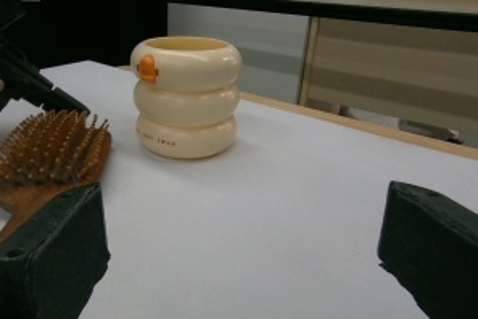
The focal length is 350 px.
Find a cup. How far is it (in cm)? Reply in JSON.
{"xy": [187, 68], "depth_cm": 29.0}
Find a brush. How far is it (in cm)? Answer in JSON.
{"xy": [49, 158], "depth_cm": 26.0}
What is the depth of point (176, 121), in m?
0.312
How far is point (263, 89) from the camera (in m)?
1.637
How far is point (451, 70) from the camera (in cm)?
119.7
